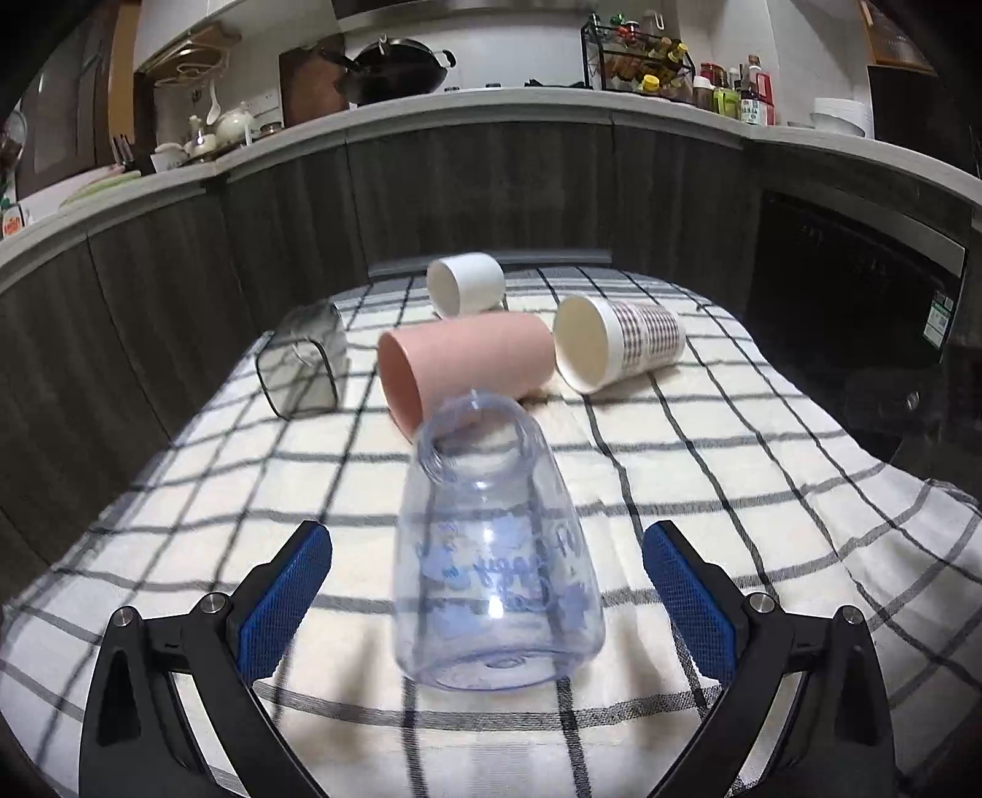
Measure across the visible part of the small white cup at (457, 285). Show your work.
Real span ≈ 8.1 cm
Opposite edges: (428, 291), (504, 278)
Span in pixels = sqrt((504 - 428)^2 + (291 - 278)^2) = 77 px
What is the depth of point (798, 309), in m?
0.593
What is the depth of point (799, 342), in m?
0.612
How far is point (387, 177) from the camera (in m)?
0.686
